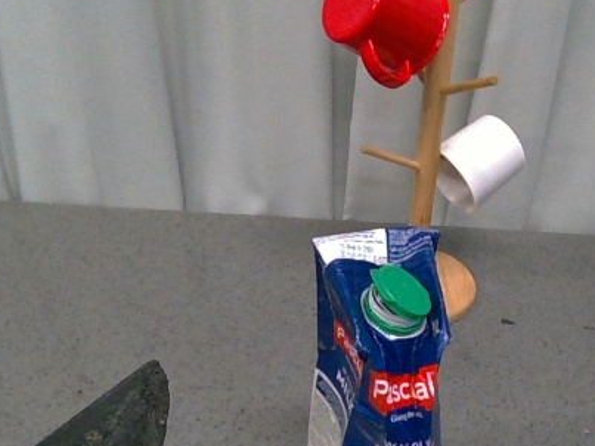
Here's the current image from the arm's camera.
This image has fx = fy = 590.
What's the remaining forward stroke to the red mug? A rough figure will do. Tell me briefly. Answer: Estimated 14 inches.
